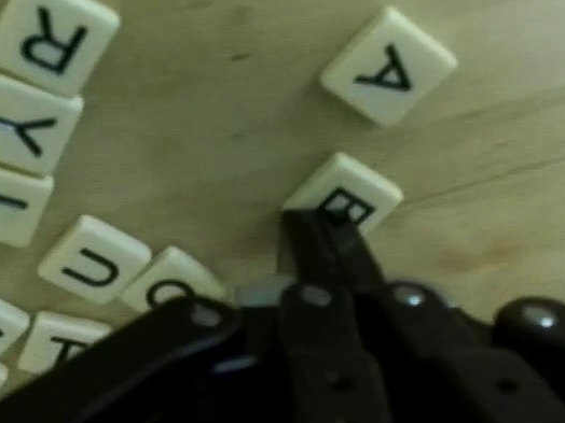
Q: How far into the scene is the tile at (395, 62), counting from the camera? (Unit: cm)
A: About 14.9 centimeters
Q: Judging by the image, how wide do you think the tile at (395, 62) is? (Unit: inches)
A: About 0.7 inches
